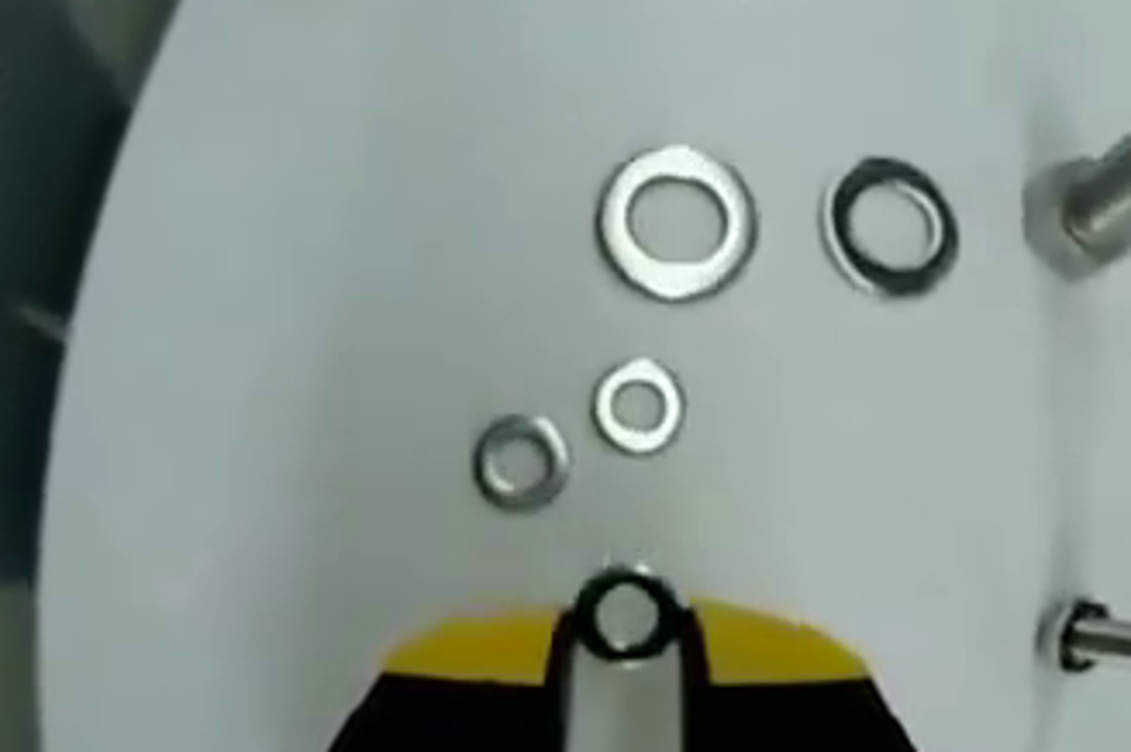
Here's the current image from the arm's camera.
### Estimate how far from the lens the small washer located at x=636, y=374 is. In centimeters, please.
15.2 centimeters

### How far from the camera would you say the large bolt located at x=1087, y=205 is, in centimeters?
14.7 centimeters

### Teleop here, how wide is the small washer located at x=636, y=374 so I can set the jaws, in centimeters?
1.9 centimeters

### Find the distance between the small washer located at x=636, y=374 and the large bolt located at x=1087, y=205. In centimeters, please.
11.5 centimeters

